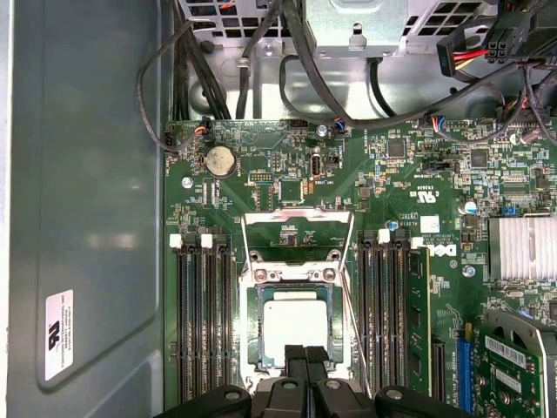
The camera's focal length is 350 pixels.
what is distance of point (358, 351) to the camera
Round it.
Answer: ~0.23 meters
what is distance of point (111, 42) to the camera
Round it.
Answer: ~0.17 meters
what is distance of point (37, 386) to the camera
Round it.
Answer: ~0.12 meters
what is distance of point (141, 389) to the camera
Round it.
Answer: ~0.21 meters
